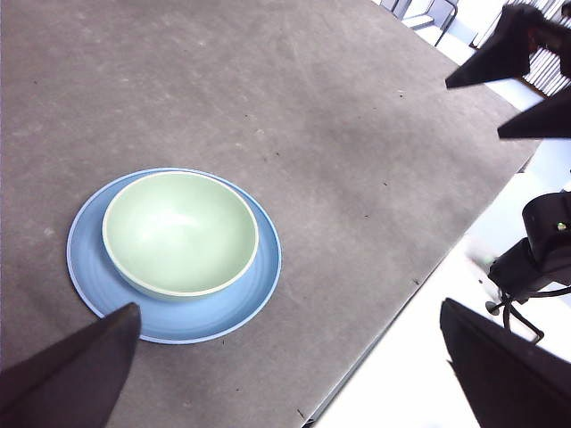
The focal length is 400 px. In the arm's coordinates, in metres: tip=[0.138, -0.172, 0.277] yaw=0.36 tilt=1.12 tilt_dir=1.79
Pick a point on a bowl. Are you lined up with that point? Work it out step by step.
Bowl: pixel (179, 229)
Where the gripper would land if it went straight down: below the picture
Error right in the picture ≈ -0.057 m
Error up in the picture ≈ 0.221 m
Picture right, in the arm's axes = (cos(yaw), sin(yaw)) = (cos(0.36), sin(0.36)) = (0.936, 0.352)
Picture up, in the arm's axes = (-sin(yaw), cos(yaw)) = (-0.352, 0.936)
Move = error right × picture right + error up × picture up = -0.057 × (0.936, 0.352) + 0.221 × (-0.352, 0.936) = (-0.131, 0.187) m
Target = tip + move = (0.138, -0.172) + (-0.131, 0.187) = (0.007, 0.015) m
Length of the move = √((-0.131)² + 0.187²) = 0.228 m
Lined up (within 0.02 m)? 0.228 ≥ 0.02, so no
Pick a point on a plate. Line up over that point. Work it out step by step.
Plate: pixel (258, 286)
Where the gripper would land if it went straight down: below the picture
Error right in the picture ≈ 0.032 m
Error up in the picture ≈ 0.165 m
Picture right, in the arm's axes = (cos(yaw), sin(yaw)) = (cos(0.36), sin(0.36)) = (0.936, 0.352)
Picture up, in the arm's axes = (-sin(yaw), cos(yaw)) = (-0.352, 0.936)
Move = error right × picture right + error up × picture up = 0.032 × (0.936, 0.352) + 0.165 × (-0.352, 0.936) = (-0.028, 0.166) m
Target = tip + move = (0.138, -0.172) + (-0.028, 0.166) = (0.110, -0.006) m
Length of the move = √((-0.028)² + 0.166²) = 0.168 m
Lined up to begin with (within 0.02 m)? 0.168 ≥ 0.02, so no
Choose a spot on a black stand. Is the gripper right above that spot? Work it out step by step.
Black stand: pixel (536, 258)
Where the gripper would land if it went straight down: below the picture
Error right in the picture ≈ 0.342 m
Error up in the picture ≈ 0.219 m
Picture right, in the arm's axes = (cos(yaw), sin(yaw)) = (cos(0.36), sin(0.36)) = (0.936, 0.352)
Picture up, in the arm's axes = (-sin(yaw), cos(yaw)) = (-0.352, 0.936)
Move = error right × picture right + error up × picture up = 0.342 × (0.936, 0.352) + 0.219 × (-0.352, 0.936) = (0.243, 0.325) m
Target = tip + move = (0.138, -0.172) + (0.243, 0.325) = (0.381, 0.153) m
Length of the move = √(0.243² + 0.325²) = 0.406 m
Lined up (within 0.02 m)? 0.406 ≥ 0.02, so no
